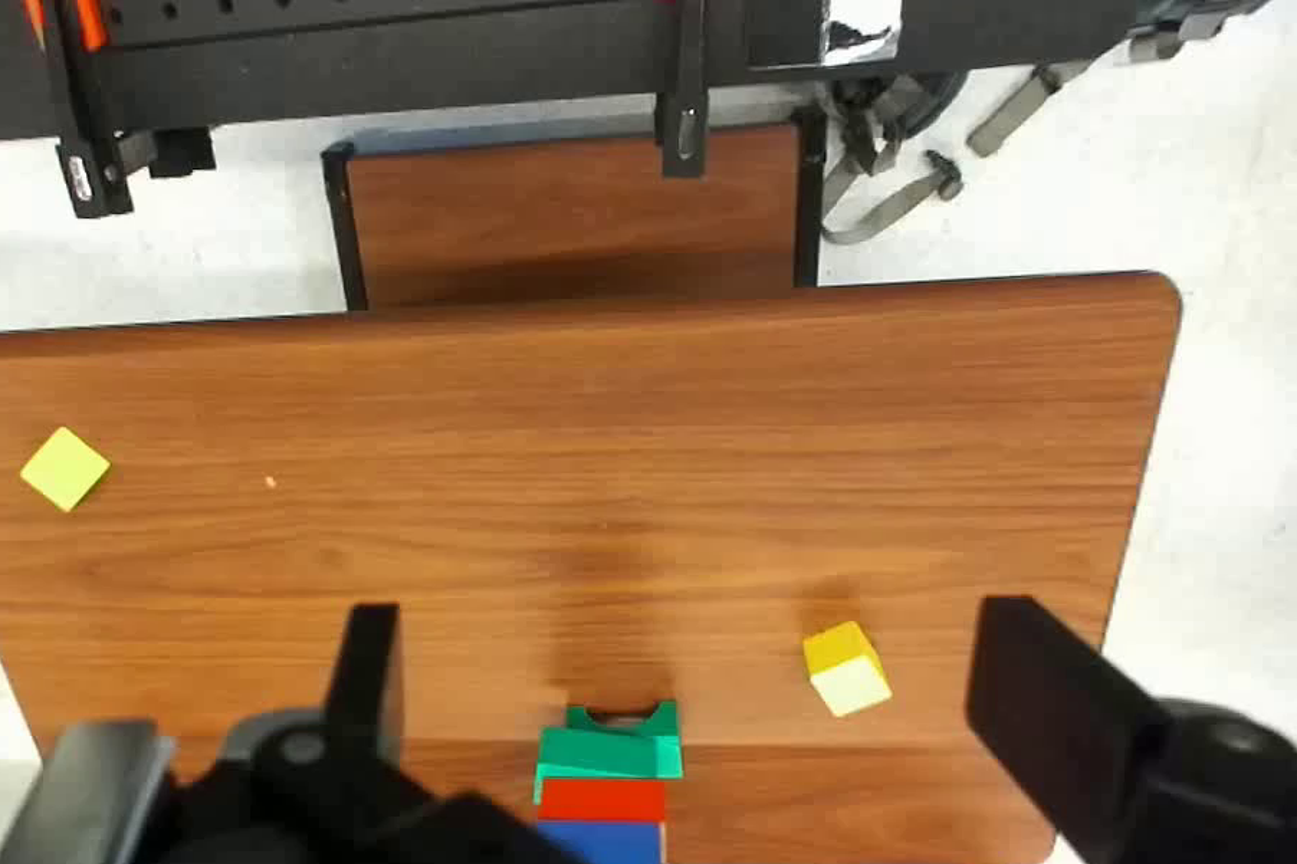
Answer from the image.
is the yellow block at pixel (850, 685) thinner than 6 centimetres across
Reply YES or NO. YES
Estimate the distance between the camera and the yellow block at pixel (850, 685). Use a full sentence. Measured from the camera, the yellow block at pixel (850, 685) is 51.8 centimetres away.
